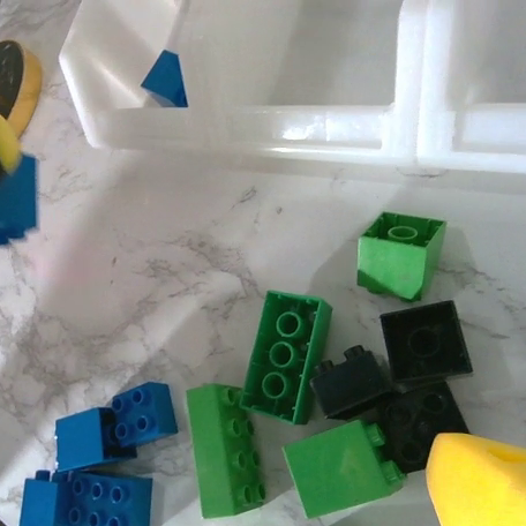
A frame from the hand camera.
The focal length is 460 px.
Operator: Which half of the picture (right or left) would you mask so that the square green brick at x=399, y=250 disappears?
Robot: right
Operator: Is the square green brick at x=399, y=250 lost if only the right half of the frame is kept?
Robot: no
